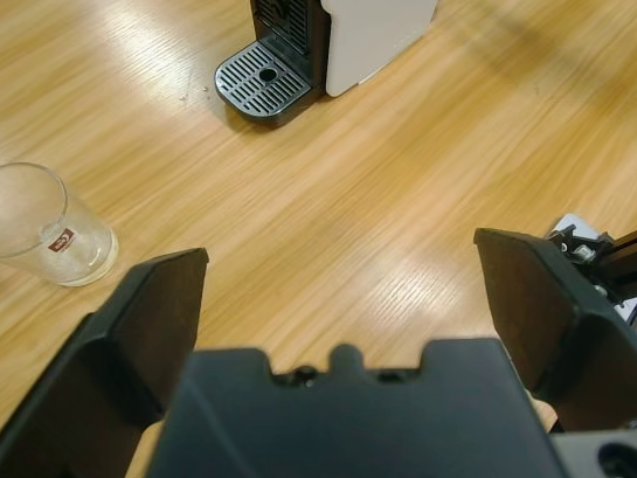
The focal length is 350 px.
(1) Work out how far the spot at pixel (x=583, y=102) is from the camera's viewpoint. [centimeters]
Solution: 43.9 cm.
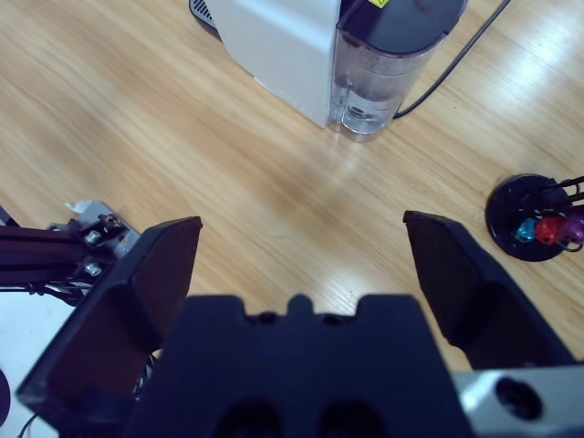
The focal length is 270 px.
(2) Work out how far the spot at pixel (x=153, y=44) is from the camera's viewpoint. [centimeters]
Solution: 39.7 cm.
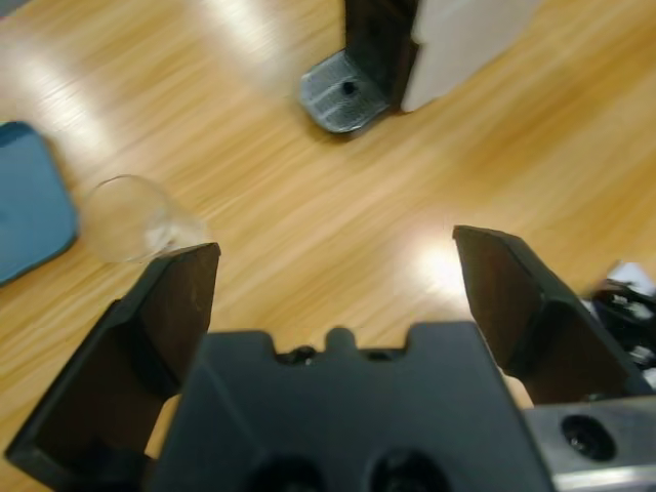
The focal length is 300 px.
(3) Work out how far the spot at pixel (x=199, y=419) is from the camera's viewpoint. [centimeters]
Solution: 4.6 cm.
